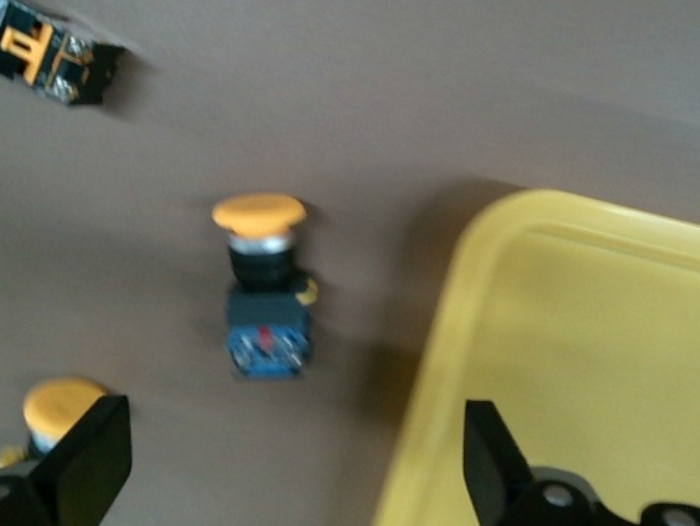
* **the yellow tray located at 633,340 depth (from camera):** 27.0 cm
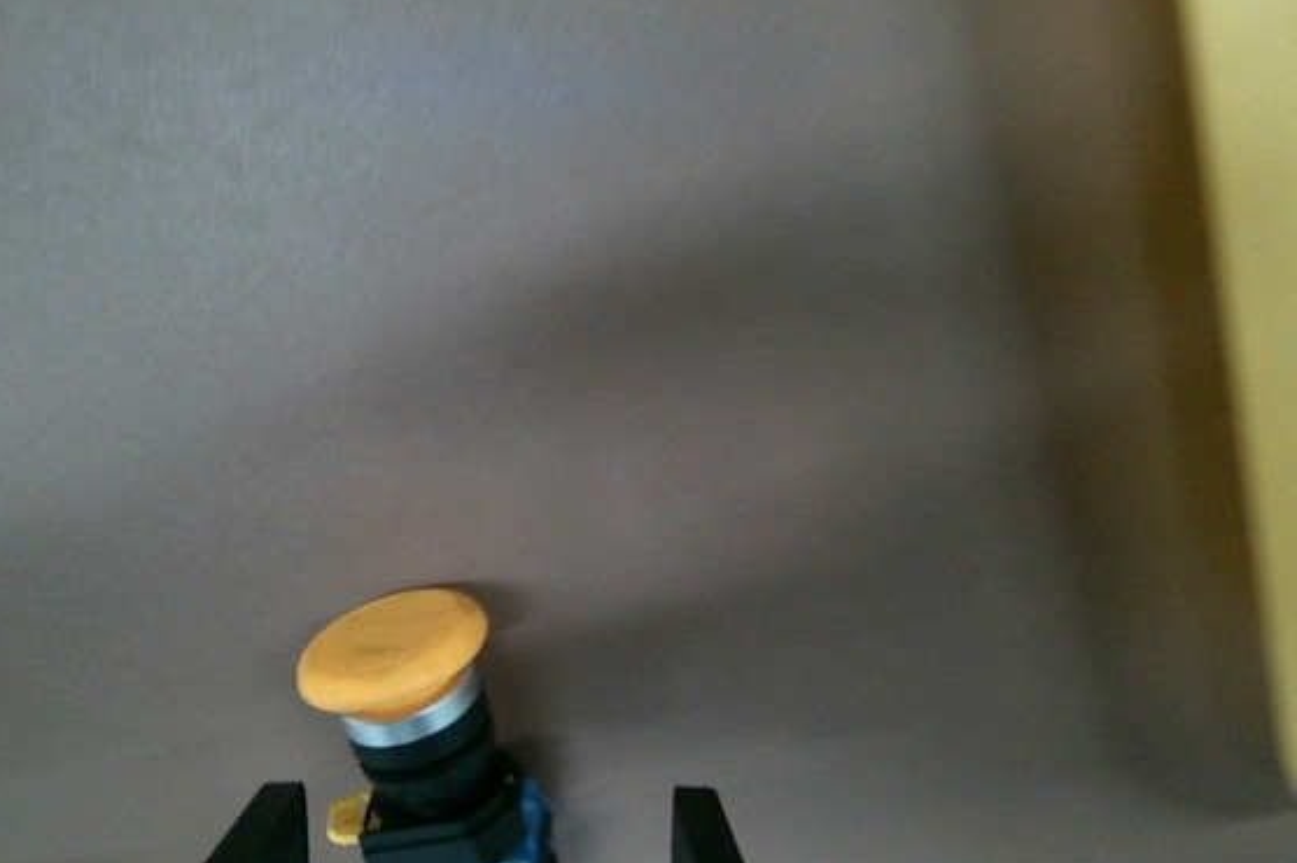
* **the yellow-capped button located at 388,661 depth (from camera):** 17.5 cm
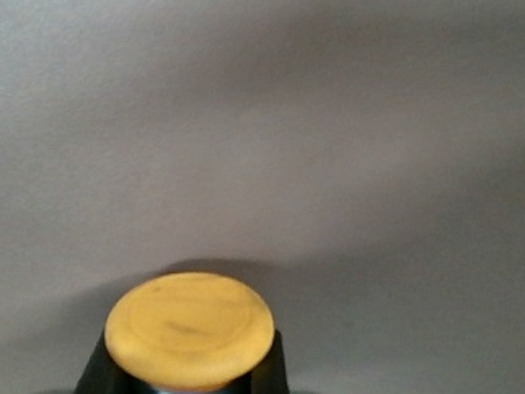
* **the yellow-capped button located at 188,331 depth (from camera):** 13.9 cm
